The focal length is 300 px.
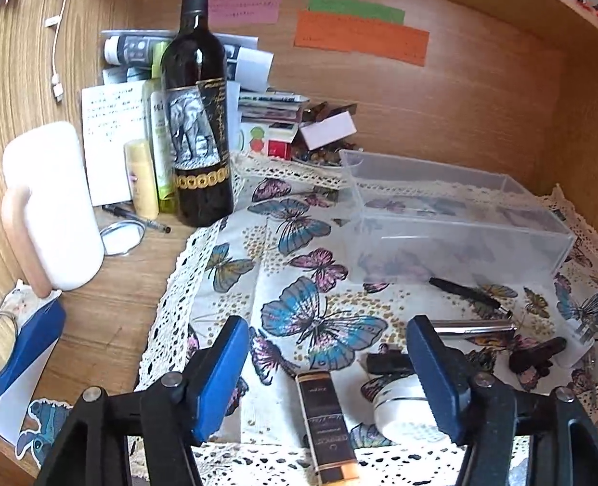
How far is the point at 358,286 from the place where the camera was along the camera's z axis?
257mm

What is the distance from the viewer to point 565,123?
34.5cm

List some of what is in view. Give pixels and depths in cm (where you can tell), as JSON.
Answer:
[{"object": "metal tube", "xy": [472, 327], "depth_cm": 20.6}, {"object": "black pen", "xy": [462, 291], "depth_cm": 24.3}, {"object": "wine bottle", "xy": [196, 112], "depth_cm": 25.8}, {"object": "clear plastic bin", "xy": [453, 218]}, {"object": "black clip", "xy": [535, 356], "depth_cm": 16.9}, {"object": "butterfly cloth", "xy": [309, 315], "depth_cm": 22.8}]

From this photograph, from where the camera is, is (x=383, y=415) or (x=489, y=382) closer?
(x=489, y=382)

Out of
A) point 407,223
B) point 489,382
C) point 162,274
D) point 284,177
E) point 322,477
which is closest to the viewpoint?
point 489,382

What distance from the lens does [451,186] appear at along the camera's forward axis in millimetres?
384

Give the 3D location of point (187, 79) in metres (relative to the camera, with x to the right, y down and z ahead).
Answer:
(-0.110, -0.154, 0.238)

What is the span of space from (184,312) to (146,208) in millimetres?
185

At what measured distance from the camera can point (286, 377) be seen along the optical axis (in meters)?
0.181

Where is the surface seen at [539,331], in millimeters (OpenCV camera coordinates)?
(229, 86, 206)

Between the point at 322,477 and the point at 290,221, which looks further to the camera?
the point at 290,221

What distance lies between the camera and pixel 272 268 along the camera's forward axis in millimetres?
272

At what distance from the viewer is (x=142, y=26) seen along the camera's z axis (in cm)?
28.2

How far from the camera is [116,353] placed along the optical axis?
0.190m

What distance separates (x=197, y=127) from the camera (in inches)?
10.52

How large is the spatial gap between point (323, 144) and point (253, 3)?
0.840ft

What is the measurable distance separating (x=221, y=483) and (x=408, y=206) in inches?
14.96

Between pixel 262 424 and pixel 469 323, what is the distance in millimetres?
177
